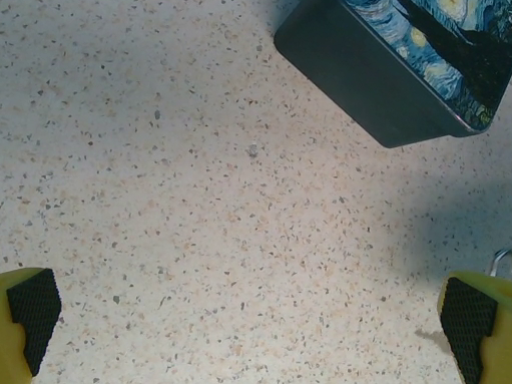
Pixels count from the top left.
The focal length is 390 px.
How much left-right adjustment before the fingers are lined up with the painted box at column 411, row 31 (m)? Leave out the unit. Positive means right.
0.09

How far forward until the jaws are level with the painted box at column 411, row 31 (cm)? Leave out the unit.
16

